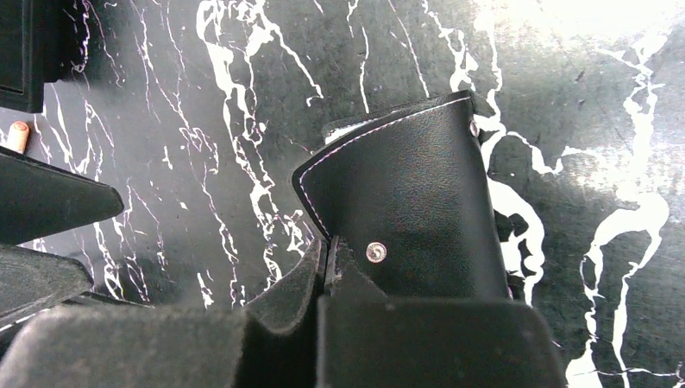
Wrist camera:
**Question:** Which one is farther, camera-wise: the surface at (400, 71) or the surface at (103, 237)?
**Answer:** surface at (103, 237)

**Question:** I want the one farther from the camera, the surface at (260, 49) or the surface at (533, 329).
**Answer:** surface at (260, 49)

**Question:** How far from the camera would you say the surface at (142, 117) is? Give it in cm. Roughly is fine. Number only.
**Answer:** 26

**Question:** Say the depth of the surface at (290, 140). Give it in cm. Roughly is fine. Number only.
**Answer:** 20

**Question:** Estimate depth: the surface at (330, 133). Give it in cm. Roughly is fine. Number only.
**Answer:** 18

